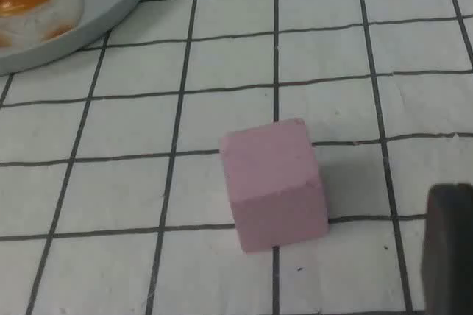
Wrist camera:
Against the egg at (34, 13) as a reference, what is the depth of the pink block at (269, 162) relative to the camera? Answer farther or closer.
Closer
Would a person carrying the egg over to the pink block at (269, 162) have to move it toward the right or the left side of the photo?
Right
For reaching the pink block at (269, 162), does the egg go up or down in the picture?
Down
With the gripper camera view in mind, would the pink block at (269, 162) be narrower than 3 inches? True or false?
True
